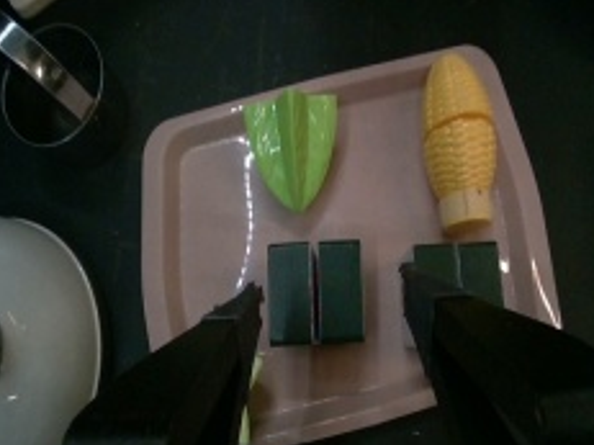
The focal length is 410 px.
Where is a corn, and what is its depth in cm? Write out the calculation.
Location: (461, 132)
Opposite edges: (425, 145), (495, 145)
Span in the image = 495 − 425 = 70 px
True span ≈ 3.4 cm
Distance = focal length × true span / span in the image = 410 × 3.4 / 70 = 19.9 cm
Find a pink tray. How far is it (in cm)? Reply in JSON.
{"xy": [201, 171], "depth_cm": 23.5}
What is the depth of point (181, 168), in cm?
23.5
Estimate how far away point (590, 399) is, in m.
0.072
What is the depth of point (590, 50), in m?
0.246
